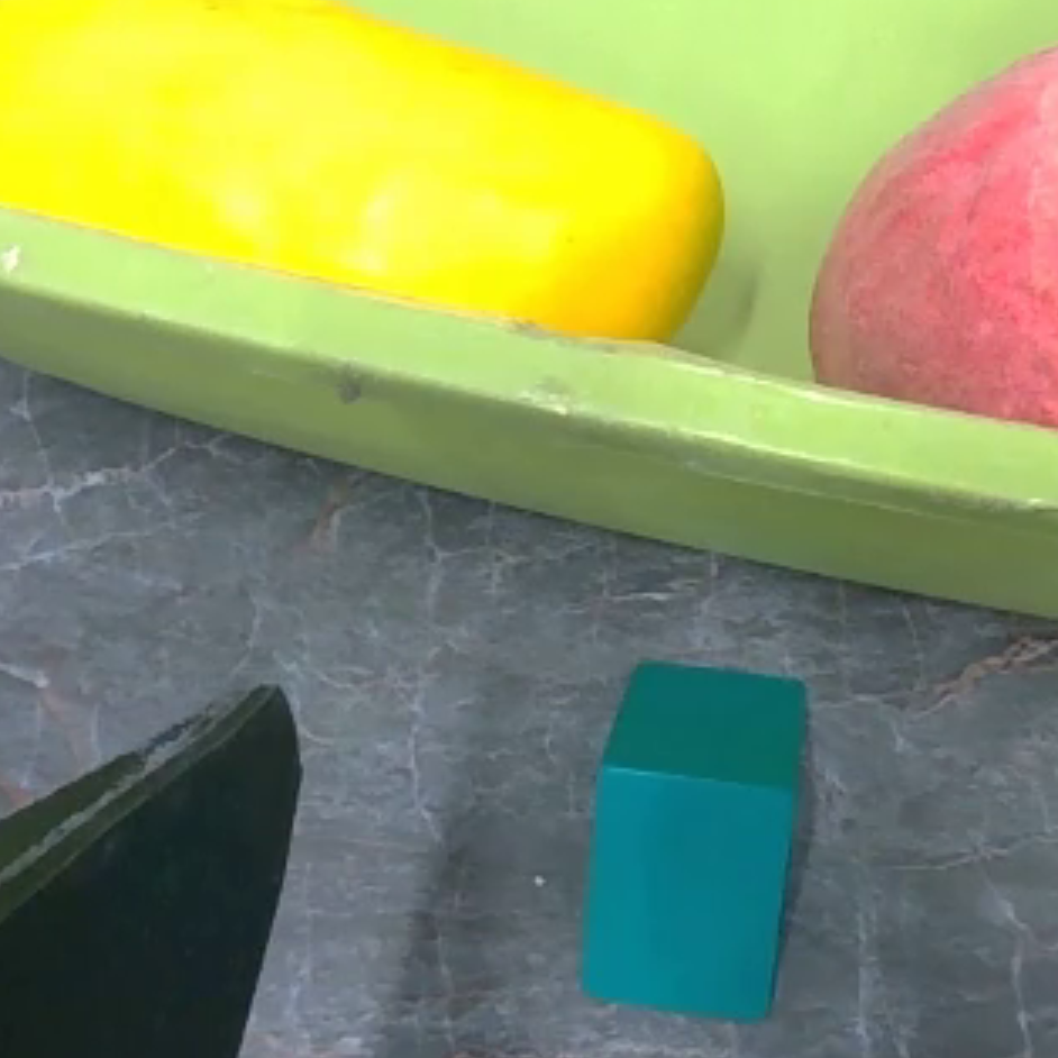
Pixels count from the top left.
Prompt: Can you confirm whether the teal cube located at (699, 837) is narrower than 4.9 cm? Return a boolean.
Response: true

Prompt: To end up at the yellow mango located at (298, 143), should the teal cube located at (699, 837) be nudged left or right?
Response: left

Prompt: In the image, is the teal cube located at (699, 837) down or up with respect to the yellow mango located at (298, 143)?
Response: down

